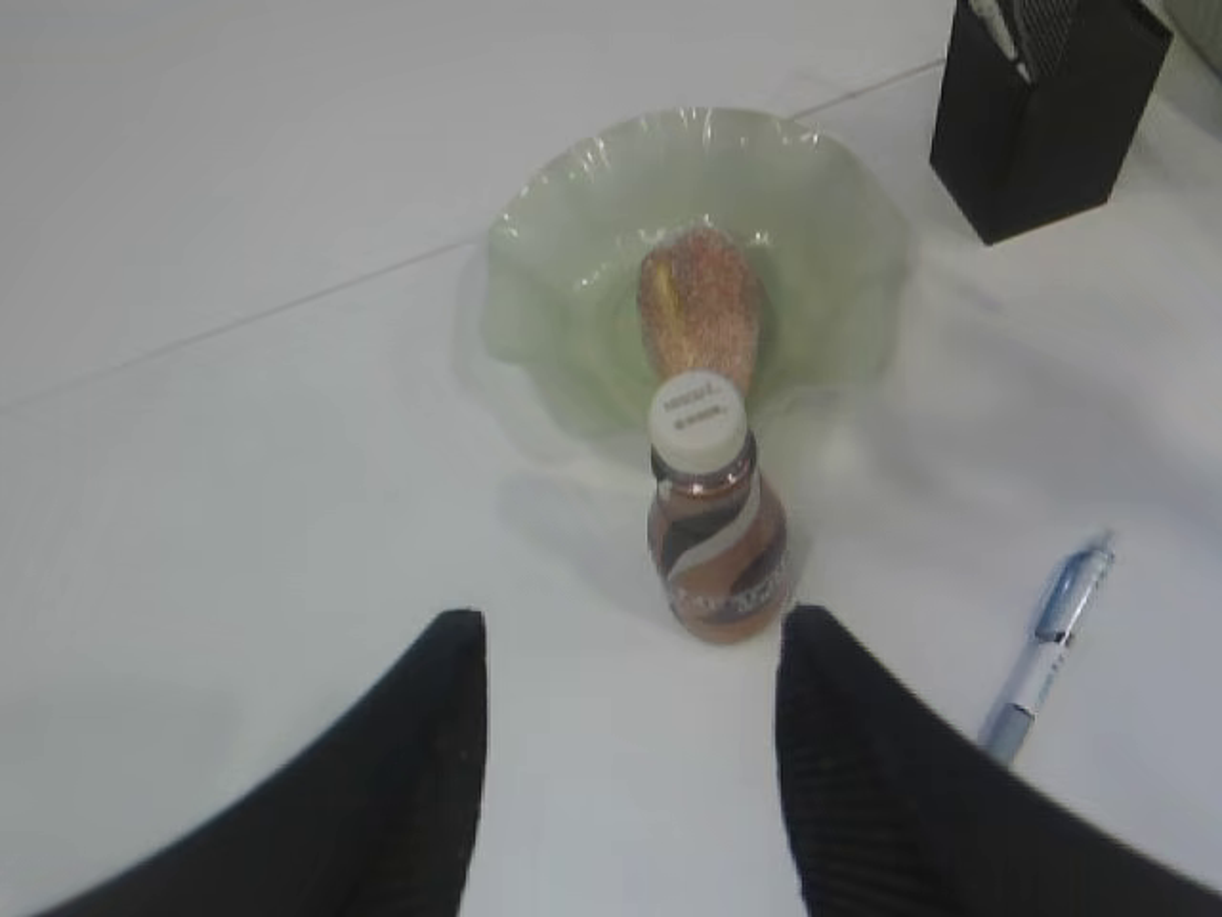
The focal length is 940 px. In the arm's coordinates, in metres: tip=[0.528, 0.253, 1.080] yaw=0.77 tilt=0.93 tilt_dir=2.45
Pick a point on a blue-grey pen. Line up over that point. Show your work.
Blue-grey pen: at (1079, 577)
Going straight down, the gripper lands at: (730, 906)
Gap right in the picture ≈ 0.160 m
Gap up in the picture ≈ 0.128 m
Picture right, in the arm's axes = (cos(yaw), sin(yaw)) = (cos(0.77), sin(0.77)) = (0.718, 0.696)
Picture up, in the arm's axes = (-sin(yaw), cos(yaw)) = (-0.696, 0.718)
Move = gap right × picture right + gap up × picture up = 0.160 × (0.718, 0.696) + 0.128 × (-0.696, 0.718) = (0.026, 0.203) m
Goal = tip + move = (0.528, 0.253) + (0.026, 0.203) = (0.554, 0.456) m
Distance to move = √(0.026² + 0.203²) = 0.205 m
Lined up to begin with (within 0.02 m)? 0.205 ≥ 0.02, so no
